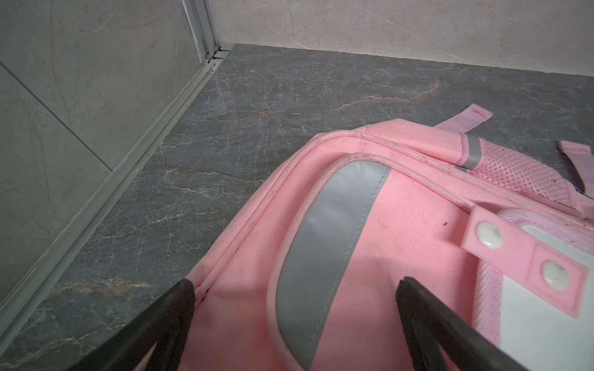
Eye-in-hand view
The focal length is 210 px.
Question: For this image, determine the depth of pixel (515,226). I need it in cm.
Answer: Approximately 10.3 cm.

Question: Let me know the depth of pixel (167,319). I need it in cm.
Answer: The depth is 7.5 cm.

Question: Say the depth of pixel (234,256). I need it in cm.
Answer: Looks like 12.6 cm.

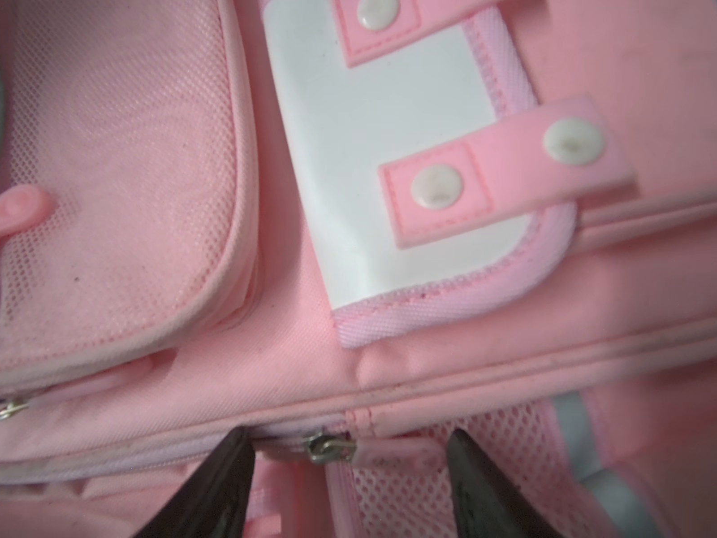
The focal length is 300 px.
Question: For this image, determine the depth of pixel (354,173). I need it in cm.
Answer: Approximately 8.5 cm.

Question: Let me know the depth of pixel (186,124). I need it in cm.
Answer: The depth is 9.6 cm.

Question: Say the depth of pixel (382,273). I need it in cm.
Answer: Looks like 8.0 cm.

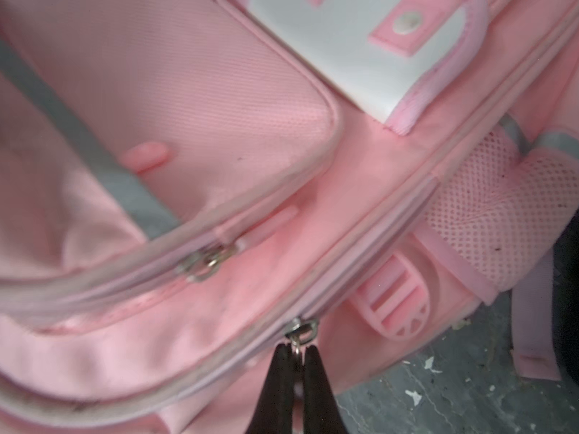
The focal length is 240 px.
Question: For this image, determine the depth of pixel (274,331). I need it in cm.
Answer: Approximately 8.2 cm.

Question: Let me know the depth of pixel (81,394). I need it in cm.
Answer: The depth is 7.8 cm.

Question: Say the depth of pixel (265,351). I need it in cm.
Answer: Looks like 8.6 cm.

